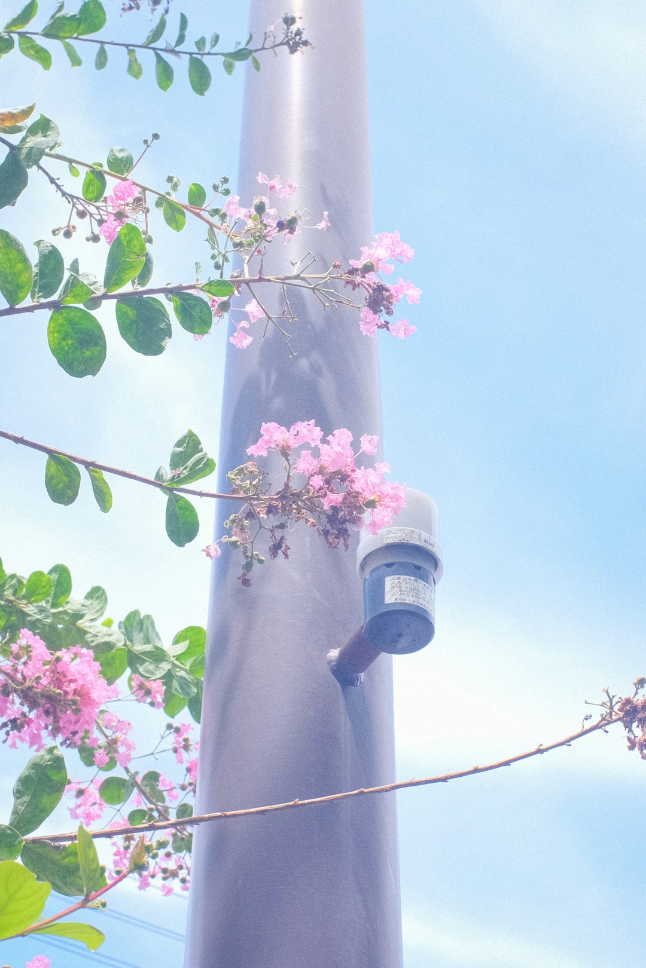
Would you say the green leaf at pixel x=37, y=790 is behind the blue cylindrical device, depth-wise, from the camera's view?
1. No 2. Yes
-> 1
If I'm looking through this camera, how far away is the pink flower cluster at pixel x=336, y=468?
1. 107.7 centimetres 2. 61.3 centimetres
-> 1
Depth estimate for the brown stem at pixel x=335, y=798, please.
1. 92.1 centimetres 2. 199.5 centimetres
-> 1
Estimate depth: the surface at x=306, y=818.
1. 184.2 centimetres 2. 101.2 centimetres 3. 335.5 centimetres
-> 2
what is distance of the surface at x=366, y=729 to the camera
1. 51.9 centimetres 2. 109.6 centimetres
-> 2
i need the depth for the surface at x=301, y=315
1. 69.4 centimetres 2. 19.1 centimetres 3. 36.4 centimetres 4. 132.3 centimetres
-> 4
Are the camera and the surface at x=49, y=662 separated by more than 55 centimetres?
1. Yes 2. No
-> 1
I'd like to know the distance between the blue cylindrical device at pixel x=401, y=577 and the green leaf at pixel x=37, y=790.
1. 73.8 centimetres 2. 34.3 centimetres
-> 2
